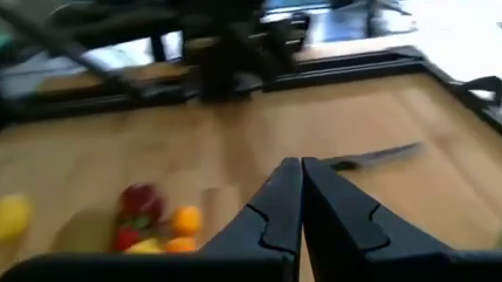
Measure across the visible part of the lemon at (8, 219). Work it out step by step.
Actual span ≈ 4.6 cm
Endpoints: (8, 195), (8, 240)
Span in the image = 240 − 195 = 45 px
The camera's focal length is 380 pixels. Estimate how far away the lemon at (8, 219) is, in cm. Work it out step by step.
Distance = focal length × actual span ÷ span in the image = 380 × 4.6 ÷ 45 = 38.8 cm
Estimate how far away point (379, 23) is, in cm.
326.0
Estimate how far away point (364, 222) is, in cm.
6.7
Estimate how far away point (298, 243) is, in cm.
6.2
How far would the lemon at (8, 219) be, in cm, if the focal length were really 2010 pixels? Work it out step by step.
Distance = focal length × actual span ÷ span in the image = 2010 × 4.6 ÷ 45 = 205.5 cm
